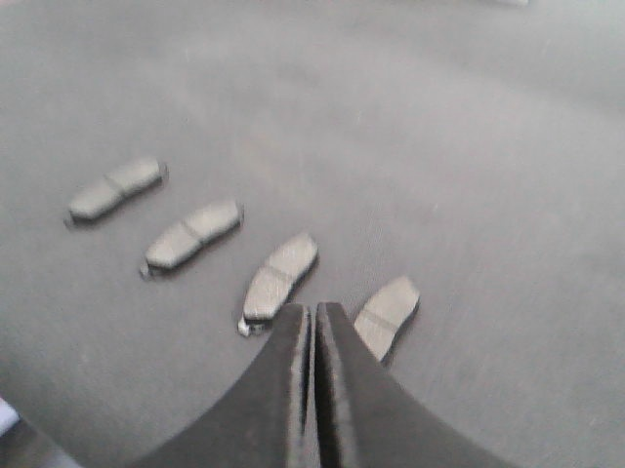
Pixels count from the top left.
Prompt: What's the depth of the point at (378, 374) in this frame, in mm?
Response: 89 millimetres.

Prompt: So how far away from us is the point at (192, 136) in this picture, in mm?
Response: 580 millimetres.

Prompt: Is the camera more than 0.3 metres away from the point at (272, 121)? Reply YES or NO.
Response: YES.

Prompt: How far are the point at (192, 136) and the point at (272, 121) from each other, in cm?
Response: 10.3 centimetres.

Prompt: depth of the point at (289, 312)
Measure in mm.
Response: 121 millimetres.

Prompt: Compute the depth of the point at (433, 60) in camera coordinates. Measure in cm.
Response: 77.6 centimetres.

